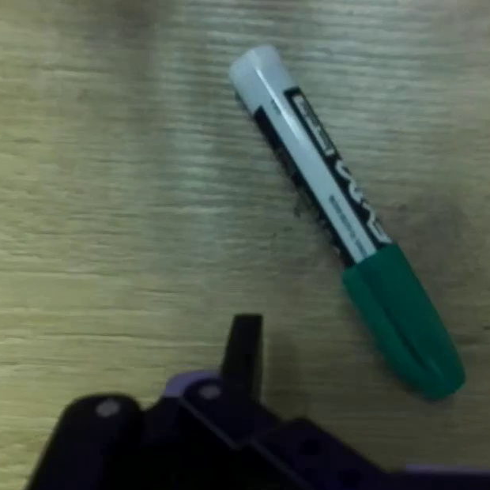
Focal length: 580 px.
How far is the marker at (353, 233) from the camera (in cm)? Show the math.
Real span ≈ 12.6 cm
Edge pixels: (250, 51), (445, 396)
Apparent span = √((445 − 250)² + (396 − 51)²) = 396 px
Distance from the camera = focal length × real span ÷ apparent span = 580 × 12.6 ÷ 396 = 18.5 cm
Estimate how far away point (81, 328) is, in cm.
20.5
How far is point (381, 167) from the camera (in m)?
0.20
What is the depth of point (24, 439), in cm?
20.6
